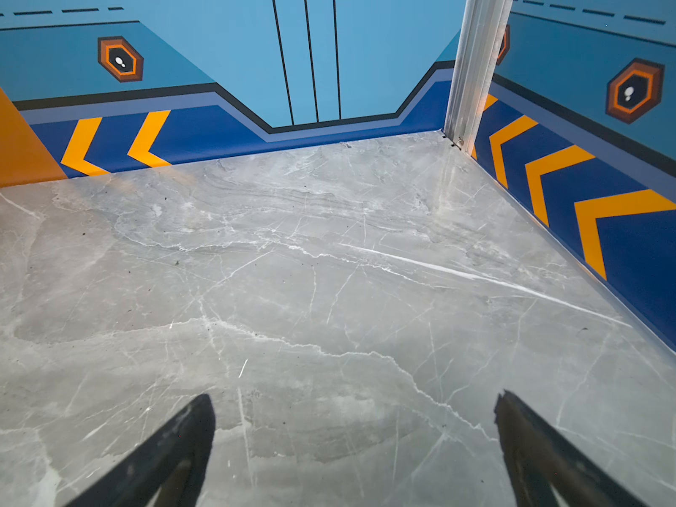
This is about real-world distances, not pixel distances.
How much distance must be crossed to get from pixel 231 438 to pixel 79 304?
0.18 meters

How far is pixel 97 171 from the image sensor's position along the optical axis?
42.5 centimetres

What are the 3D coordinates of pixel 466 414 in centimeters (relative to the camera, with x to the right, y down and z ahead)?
(7.7, 9.0, 16.8)

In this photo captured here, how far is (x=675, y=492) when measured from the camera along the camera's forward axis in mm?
137

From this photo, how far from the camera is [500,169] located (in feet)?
1.32

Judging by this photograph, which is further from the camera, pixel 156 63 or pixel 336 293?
pixel 156 63

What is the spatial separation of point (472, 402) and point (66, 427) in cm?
24.4

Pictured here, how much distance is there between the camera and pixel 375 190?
1.075 ft

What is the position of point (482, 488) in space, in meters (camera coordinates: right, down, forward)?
(0.075, 0.113, 0.145)

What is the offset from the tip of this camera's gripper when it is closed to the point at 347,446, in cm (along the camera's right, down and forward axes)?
(0.1, 5.4, 6.7)

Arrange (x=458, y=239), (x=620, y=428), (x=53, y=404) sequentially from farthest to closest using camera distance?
(x=458, y=239) > (x=53, y=404) > (x=620, y=428)

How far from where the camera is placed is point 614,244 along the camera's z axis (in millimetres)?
263

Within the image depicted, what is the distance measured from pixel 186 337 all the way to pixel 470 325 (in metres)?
0.21

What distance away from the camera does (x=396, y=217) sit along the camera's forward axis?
29.4cm

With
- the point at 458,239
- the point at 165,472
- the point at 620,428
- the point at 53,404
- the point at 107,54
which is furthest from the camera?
the point at 107,54

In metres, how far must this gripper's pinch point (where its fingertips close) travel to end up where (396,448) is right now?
0.09

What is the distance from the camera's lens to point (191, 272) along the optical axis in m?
0.26

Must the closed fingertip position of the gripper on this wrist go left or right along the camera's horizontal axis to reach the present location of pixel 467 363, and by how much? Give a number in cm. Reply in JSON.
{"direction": "right", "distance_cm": 8.2}

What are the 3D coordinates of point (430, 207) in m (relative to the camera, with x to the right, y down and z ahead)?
(0.100, -0.047, 0.301)

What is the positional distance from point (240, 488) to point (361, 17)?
454mm

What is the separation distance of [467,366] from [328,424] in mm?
96

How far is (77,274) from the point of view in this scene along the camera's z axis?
26.8cm

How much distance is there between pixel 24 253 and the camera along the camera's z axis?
0.960 ft

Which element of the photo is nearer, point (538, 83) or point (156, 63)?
point (538, 83)

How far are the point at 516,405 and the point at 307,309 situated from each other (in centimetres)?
16.2

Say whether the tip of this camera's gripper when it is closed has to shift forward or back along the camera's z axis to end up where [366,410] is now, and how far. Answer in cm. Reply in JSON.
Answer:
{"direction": "forward", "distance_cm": 7.9}
